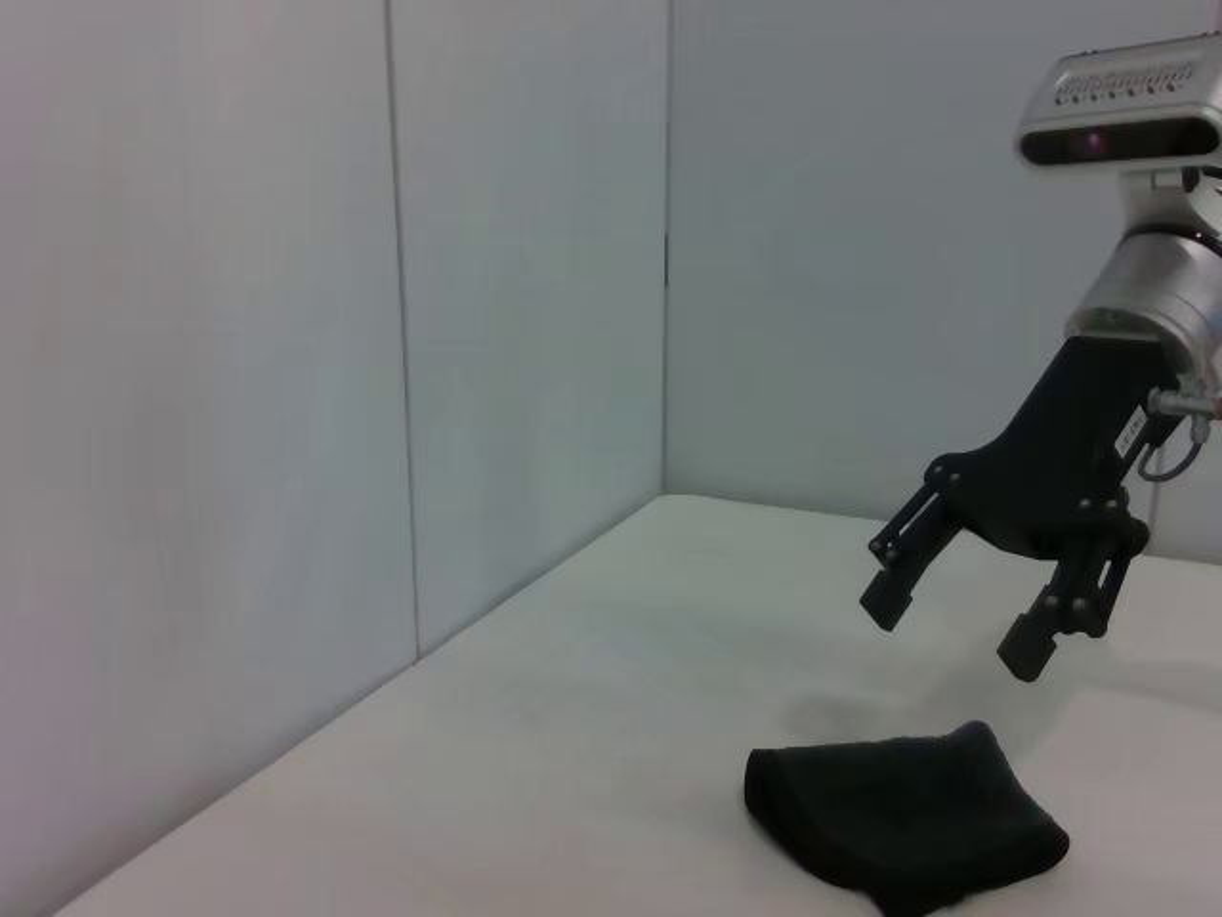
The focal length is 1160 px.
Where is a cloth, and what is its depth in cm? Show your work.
Position in the image: (913, 822)
Edge pixels: (775, 842), (1039, 807)
Apparent span = √((1039 − 775)² + (842 − 807)²) = 266 px
Real span ≈ 12.1 cm
Depth = focal length × real span ÷ apparent span = 1160 × 12.1 ÷ 266 = 52.8 cm
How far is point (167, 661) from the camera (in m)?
0.524
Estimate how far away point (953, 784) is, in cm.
54.4
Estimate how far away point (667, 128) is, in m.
0.935
